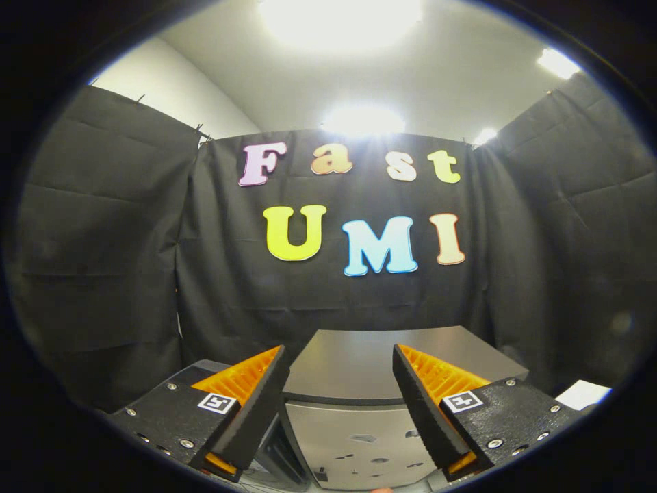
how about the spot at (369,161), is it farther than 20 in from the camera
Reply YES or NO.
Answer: YES
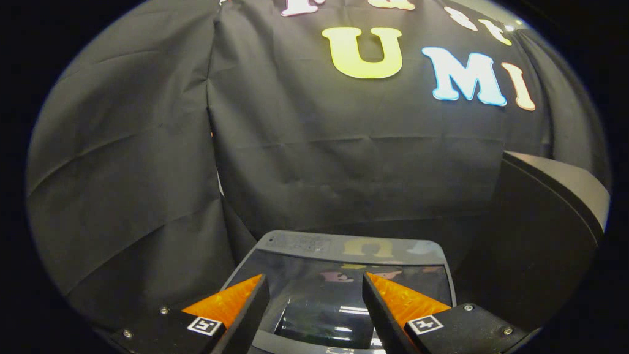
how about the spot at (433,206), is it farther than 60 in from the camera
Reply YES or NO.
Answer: NO
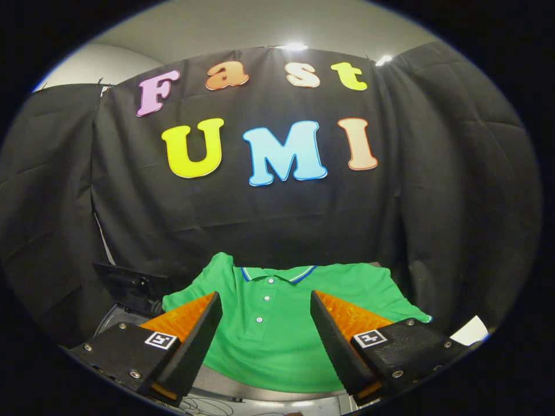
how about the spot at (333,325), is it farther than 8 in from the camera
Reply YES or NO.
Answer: NO
